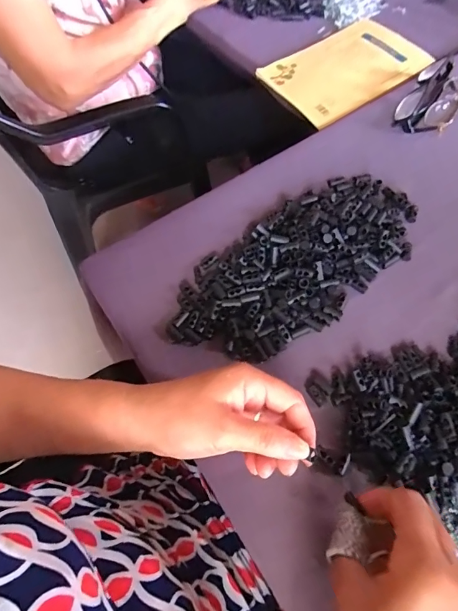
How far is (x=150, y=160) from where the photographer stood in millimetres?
733

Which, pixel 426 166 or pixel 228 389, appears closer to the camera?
pixel 228 389

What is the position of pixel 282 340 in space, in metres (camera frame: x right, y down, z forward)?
(0.048, 0.032, 0.360)

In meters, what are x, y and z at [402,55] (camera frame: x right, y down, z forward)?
(0.251, -0.361, 0.572)

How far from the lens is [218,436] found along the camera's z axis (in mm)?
251

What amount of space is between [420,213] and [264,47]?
0.409 m

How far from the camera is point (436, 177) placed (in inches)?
17.86

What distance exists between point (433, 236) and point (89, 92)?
473mm

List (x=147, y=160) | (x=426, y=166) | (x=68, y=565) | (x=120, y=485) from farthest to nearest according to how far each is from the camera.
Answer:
(x=147, y=160), (x=426, y=166), (x=120, y=485), (x=68, y=565)

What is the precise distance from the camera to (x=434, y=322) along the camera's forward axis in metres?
0.369

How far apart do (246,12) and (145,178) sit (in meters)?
0.328

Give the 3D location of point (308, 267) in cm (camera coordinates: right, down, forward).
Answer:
(7.4, -3.6, 37.2)

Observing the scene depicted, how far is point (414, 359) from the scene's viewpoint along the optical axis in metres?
0.347

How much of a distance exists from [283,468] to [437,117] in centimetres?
45.6

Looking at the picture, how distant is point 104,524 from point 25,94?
0.617 metres

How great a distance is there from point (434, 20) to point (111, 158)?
578 millimetres

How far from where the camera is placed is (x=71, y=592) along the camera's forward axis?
7.24 inches

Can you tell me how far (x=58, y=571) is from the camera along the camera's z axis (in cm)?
18.6

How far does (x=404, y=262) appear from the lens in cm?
39.6

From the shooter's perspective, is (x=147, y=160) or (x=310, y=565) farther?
(x=147, y=160)

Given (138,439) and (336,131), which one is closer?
(138,439)

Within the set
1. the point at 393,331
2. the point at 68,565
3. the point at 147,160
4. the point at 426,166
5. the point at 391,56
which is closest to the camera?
the point at 68,565

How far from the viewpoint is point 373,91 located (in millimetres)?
534
